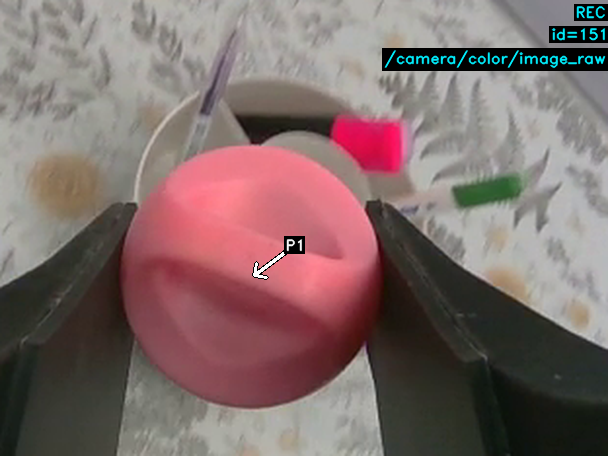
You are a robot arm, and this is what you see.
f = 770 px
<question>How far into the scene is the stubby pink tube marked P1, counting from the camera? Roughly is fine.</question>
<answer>121 millimetres, roughly.</answer>
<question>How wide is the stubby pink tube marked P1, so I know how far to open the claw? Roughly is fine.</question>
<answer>44 millimetres, roughly.</answer>
